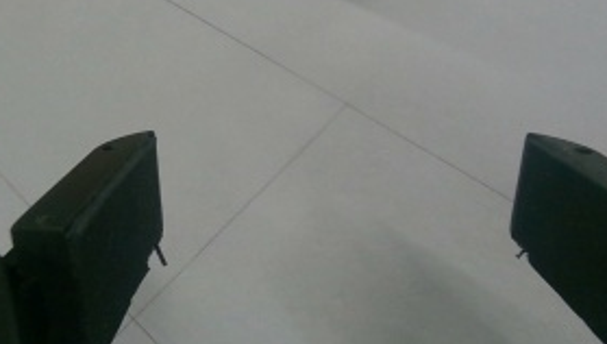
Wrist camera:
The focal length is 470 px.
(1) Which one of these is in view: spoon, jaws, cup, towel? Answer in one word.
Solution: Jaws
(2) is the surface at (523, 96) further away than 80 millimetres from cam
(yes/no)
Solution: yes
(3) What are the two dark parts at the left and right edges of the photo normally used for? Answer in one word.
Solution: Gripping
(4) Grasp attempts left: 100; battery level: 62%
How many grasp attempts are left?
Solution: There are 100 grasp attempts left.
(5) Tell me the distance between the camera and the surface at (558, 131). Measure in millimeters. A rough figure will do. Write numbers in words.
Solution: one hundred fifty-two millimetres
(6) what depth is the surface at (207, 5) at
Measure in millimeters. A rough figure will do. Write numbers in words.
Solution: one hundred ninety-two millimetres
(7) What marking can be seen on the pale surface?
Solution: Thin, dark straight lines run across it and meet one another.
